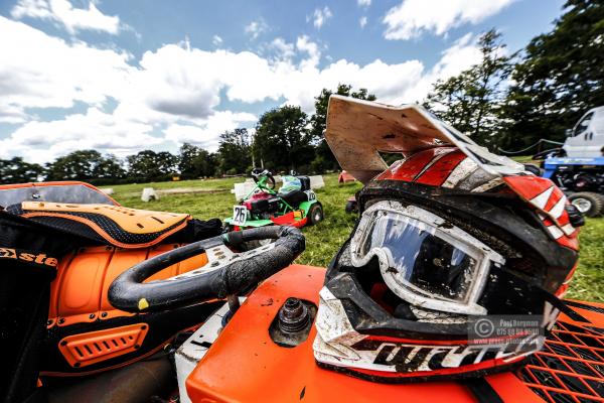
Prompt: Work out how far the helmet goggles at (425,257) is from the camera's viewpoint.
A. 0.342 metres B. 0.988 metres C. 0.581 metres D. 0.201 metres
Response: A

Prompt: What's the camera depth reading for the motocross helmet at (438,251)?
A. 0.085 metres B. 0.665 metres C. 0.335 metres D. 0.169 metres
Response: C

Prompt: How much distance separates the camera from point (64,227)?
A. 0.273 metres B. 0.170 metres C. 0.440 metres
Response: C

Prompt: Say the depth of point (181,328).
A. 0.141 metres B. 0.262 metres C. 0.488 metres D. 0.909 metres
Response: C

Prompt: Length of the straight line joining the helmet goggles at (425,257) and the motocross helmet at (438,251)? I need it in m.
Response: 0.017 metres

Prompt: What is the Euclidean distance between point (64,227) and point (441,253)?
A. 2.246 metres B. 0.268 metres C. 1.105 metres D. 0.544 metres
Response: D

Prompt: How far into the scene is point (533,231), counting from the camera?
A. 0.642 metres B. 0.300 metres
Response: B

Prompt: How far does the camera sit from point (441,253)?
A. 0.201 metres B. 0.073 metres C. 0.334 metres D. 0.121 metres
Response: C

